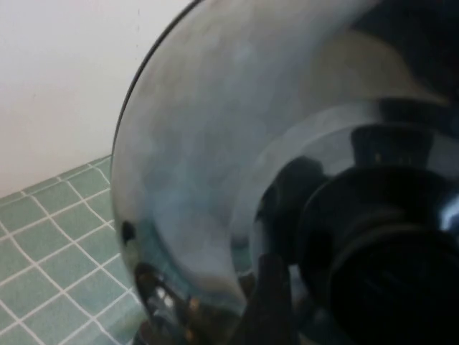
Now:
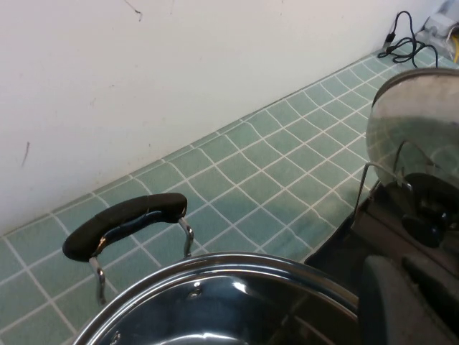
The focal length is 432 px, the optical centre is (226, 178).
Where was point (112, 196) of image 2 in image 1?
out of view
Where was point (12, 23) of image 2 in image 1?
out of view
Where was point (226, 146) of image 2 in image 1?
[68, 194]
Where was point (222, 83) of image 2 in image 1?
[65, 124]
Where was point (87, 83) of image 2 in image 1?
out of view
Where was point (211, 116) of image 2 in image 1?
[51, 159]
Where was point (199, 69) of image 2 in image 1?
[34, 107]
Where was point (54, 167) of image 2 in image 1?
out of view
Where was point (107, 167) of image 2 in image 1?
out of view
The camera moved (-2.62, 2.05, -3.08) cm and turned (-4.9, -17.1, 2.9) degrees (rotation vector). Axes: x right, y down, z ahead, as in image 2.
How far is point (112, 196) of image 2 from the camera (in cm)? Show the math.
Match in image 1: out of view, so can't triangulate
Estimated depth ≈ 45.3 cm
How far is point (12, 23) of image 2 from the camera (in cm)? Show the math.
Match in image 1: out of view, so can't triangulate
Estimated depth ≈ 27.7 cm
